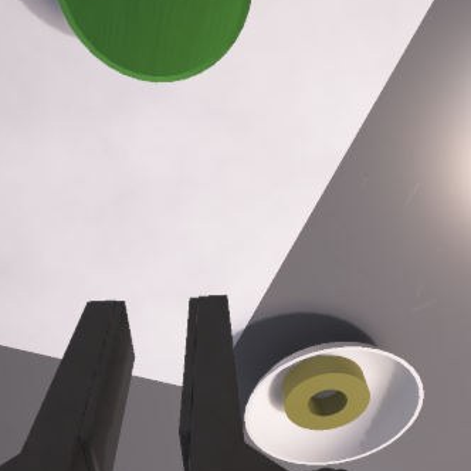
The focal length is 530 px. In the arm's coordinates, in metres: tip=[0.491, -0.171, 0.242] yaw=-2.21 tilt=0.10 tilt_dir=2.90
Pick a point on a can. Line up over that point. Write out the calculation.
Can: pixel (155, 4)
Spot straight below the gripper: (176, 75)
Gap right in the image ≈ -0.004 m
Gap up in the image ≈ 0.041 m
Image right, in the arm's axes = (cos(yaw), sin(yaw)) = (cos(-2.21), sin(-2.21)) = (-0.597, -0.803)
Image up, in the arm's axes = (-sin(yaw), cos(yaw)) = (0.803, -0.597)
Move = gap right · image right + gap up · image up = -0.004 · (-0.597, -0.803) + 0.041 · (0.803, -0.597) = (0.035, -0.021) m
Goal = tip + move = (0.491, -0.171) + (0.035, -0.021) = (0.526, -0.192) m
Distance to move = √(0.035² + (-0.021)²) = 0.041 m
Lined up before moving (within 0.02 m)? 0.041 ≥ 0.02, so no
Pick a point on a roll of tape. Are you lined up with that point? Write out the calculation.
Roll of tape: pixel (329, 406)
Spot straight below the gripper: (176, 75)
Gap right in the image ≈ 0.098 m
Gap up in the image ≈ -0.263 m
Image right, in the arm's axes = (cos(yaw), sin(yaw)) = (cos(-2.21), sin(-2.21)) = (-0.597, -0.803)
Image up, in the arm's axes = (-sin(yaw), cos(yaw)) = (0.803, -0.597)
Move = gap right · image right + gap up · image up = 0.098 · (-0.597, -0.803) + (-0.263) · (0.803, -0.597) = (-0.270, 0.078) m
Goal = tip + move = (0.491, -0.171) + (-0.270, 0.078) = (0.221, -0.093) m
Distance to move = √((-0.270)² + 0.078²) = 0.281 m
Lined up (within 0.02 m)? 0.281 ≥ 0.02, so no
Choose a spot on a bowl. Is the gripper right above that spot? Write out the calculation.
Bowl: pixel (351, 437)
Spot straight below the gripper: (176, 75)
Gap right in the image ≈ 0.120 m
Gap up in the image ≈ -0.302 m
Image right, in the arm's axes = (cos(yaw), sin(yaw)) = (cos(-2.21), sin(-2.21)) = (-0.597, -0.803)
Image up, in the arm's axes = (-sin(yaw), cos(yaw)) = (0.803, -0.597)
Move = gap right · image right + gap up · image up = 0.120 · (-0.597, -0.803) + (-0.302) · (0.803, -0.597) = (-0.314, 0.084) m
Goal = tip + move = (0.491, -0.171) + (-0.314, 0.084) = (0.177, -0.087) m
Distance to move = √((-0.314)² + 0.084²) = 0.325 m
Lined up (within 0.02 m)? 0.325 ≥ 0.02, so no
